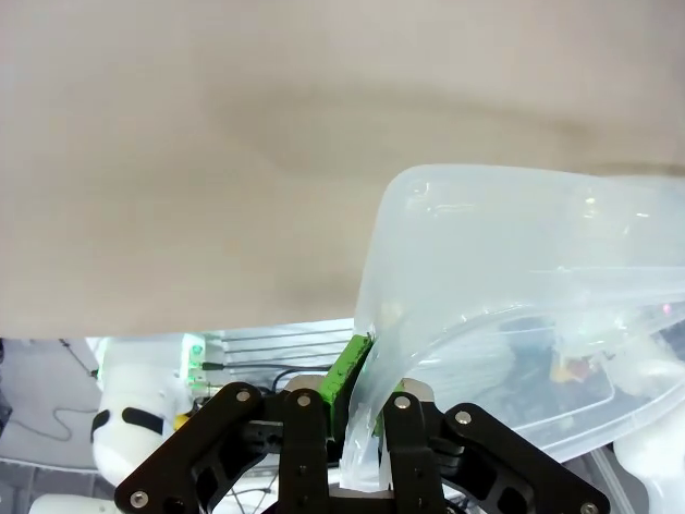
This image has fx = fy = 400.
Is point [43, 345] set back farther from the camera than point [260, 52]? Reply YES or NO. YES.
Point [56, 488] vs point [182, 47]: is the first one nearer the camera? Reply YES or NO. NO.
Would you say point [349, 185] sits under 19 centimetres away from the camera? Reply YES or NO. NO.
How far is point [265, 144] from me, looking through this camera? I'd say 30.1 centimetres.
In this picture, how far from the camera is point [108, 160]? 28.0 centimetres or so.
